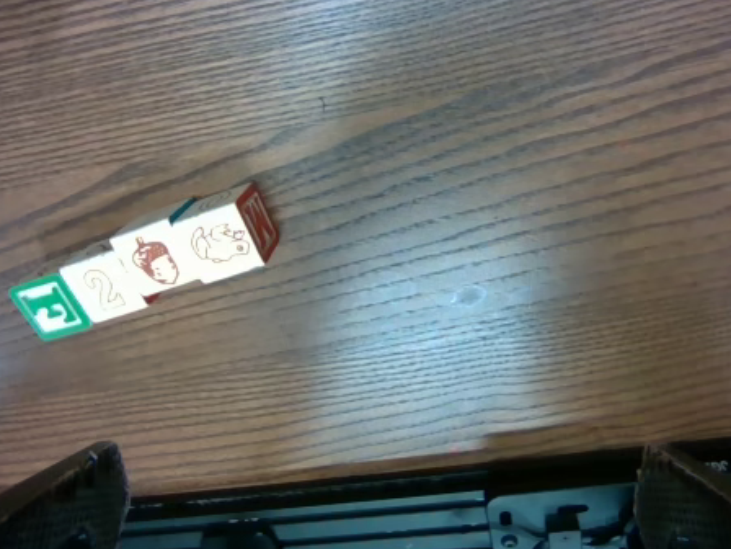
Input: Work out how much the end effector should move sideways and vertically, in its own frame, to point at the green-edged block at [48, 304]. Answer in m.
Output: It's 0.152 metres to the left and 0.040 metres down.
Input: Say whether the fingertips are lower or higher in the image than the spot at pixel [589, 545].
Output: The fingertips are higher in the image.
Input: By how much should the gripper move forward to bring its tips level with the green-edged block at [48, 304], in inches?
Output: 5.5 inches or so.
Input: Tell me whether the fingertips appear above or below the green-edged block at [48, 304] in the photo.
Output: In the photo, the fingertips are below the green-edged block at [48, 304].
